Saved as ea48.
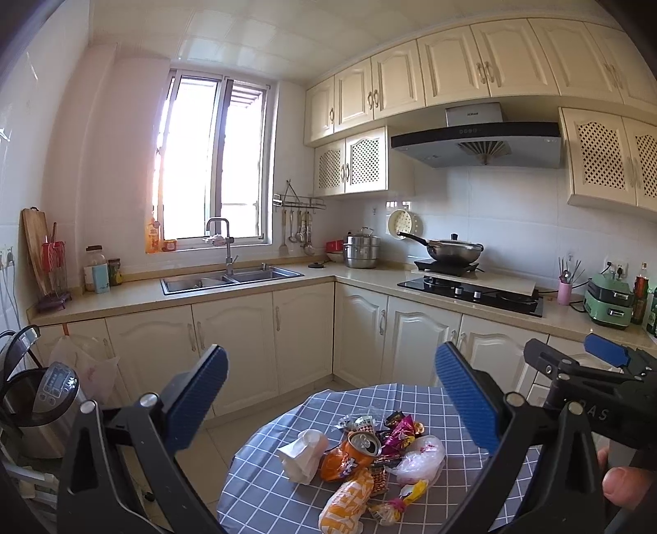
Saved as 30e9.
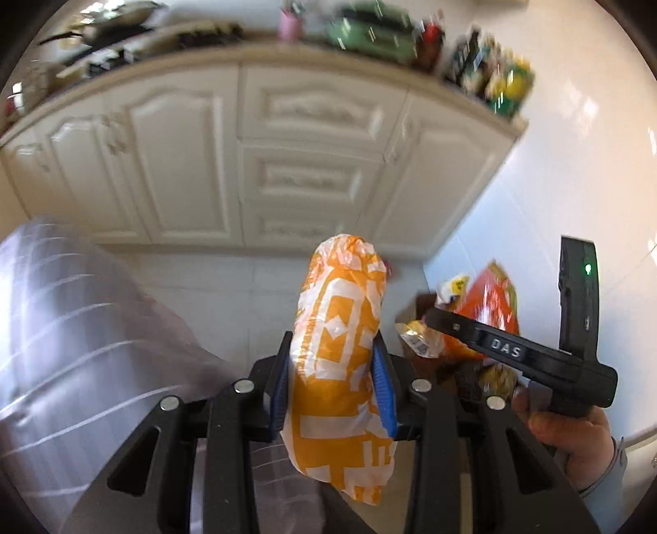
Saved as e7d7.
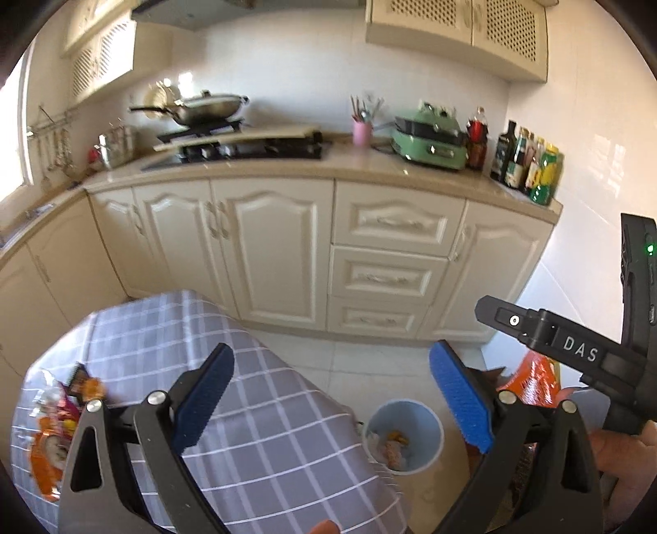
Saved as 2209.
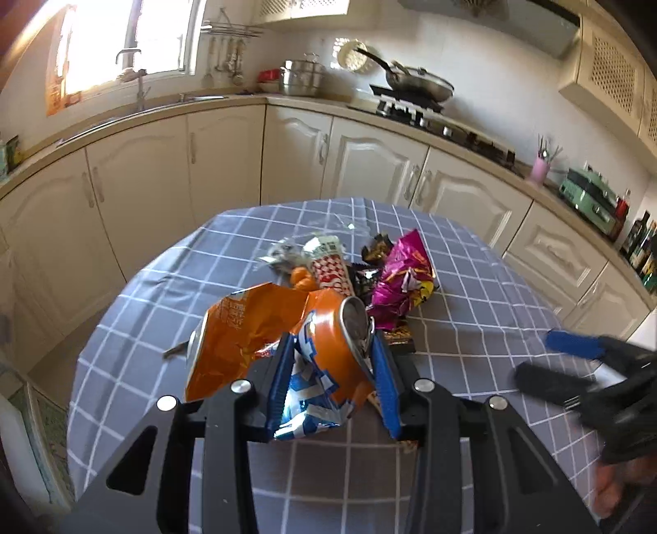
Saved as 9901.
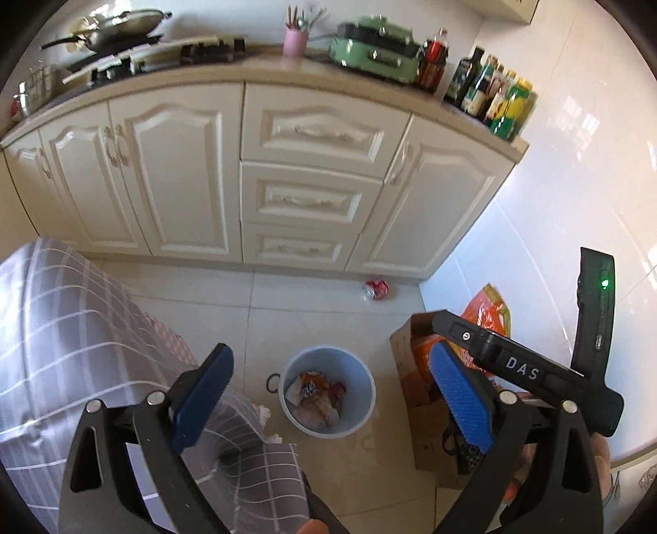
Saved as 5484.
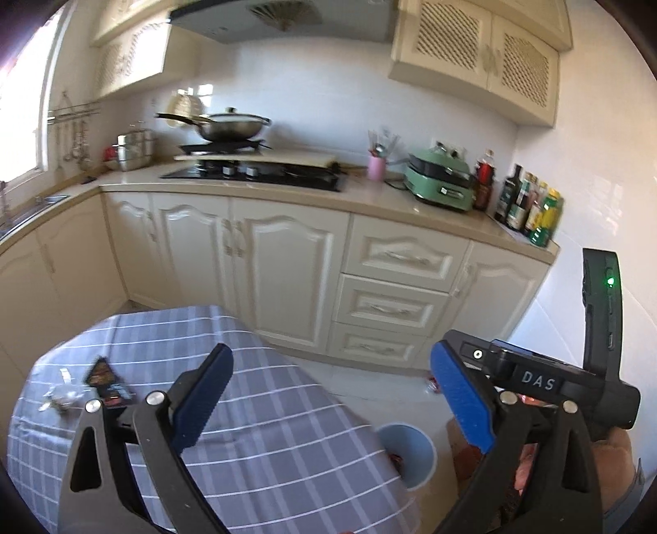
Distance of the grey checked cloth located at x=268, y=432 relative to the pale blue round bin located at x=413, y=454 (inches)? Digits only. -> 28.1
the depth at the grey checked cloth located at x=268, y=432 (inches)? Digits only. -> 9.2
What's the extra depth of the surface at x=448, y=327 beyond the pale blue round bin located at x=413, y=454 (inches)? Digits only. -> 10.2
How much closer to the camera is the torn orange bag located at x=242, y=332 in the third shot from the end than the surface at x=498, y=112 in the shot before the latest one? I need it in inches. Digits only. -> 16.2
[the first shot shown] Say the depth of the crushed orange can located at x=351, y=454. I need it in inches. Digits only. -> 11.5
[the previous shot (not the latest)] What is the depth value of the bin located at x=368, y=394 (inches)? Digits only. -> 23.8
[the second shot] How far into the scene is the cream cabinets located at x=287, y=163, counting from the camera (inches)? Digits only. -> 25.7
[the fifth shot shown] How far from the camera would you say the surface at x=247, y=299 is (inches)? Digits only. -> 37.5
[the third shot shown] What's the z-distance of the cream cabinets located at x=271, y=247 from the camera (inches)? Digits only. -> 33.5
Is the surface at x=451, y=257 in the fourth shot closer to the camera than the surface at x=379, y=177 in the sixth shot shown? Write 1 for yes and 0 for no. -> 1
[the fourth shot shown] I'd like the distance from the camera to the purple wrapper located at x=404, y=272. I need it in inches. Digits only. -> 7.4
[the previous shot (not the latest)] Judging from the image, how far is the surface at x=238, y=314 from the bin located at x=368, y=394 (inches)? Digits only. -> 22.2
